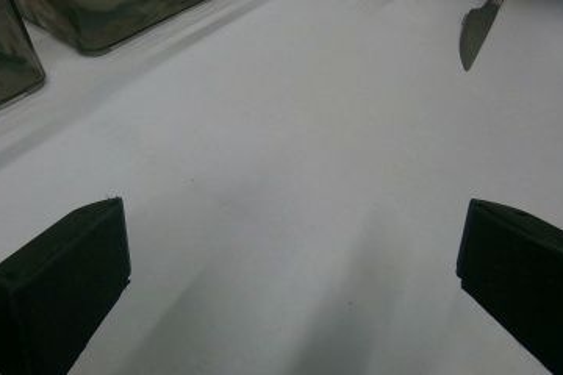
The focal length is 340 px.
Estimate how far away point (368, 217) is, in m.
0.151
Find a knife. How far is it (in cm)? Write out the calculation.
Location: (480, 17)
Opposite edges: (463, 24), (485, 36)
Size in pixels = √((485 - 463)² + (36 - 24)²) = 25 px
Physical size ≈ 2.0 cm
Distance = focal length · physical size / size in pixels = 340 · 2.0 / 25 = 27.2 cm
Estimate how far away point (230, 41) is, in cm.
22.0
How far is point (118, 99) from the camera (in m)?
0.176
